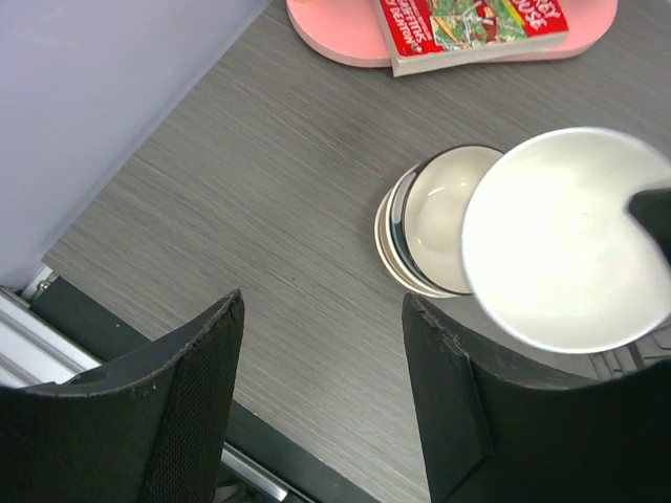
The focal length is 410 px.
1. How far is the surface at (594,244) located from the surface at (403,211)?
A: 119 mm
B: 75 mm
A: 119 mm
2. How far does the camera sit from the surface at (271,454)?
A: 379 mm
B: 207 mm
A: 379 mm
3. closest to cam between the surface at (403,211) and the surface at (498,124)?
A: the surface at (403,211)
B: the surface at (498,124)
A: the surface at (403,211)
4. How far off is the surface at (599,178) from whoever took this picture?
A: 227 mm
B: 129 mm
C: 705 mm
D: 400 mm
A: 227 mm
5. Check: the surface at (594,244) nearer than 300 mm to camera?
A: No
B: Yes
B: Yes
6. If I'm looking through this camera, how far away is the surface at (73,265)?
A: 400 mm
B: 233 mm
A: 400 mm
